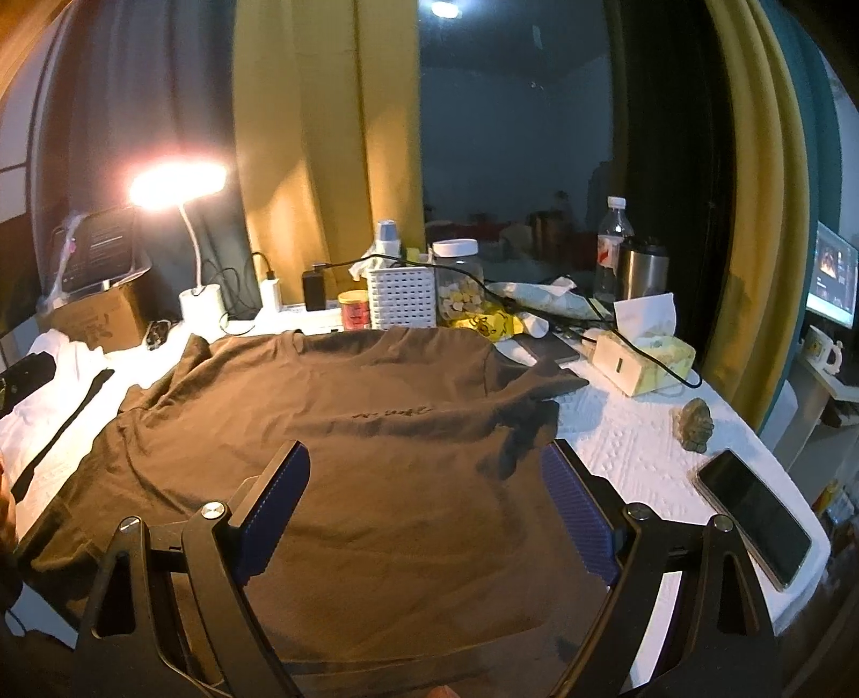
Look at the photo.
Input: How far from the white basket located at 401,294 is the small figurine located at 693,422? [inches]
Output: 15.8 in
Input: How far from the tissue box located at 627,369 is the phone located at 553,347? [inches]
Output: 4.9 in
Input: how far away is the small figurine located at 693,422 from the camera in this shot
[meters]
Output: 0.246 m
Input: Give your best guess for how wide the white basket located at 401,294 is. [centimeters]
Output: 9.4 cm
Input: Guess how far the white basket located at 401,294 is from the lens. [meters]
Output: 0.462 m
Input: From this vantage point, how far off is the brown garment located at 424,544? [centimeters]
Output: 20.3 cm
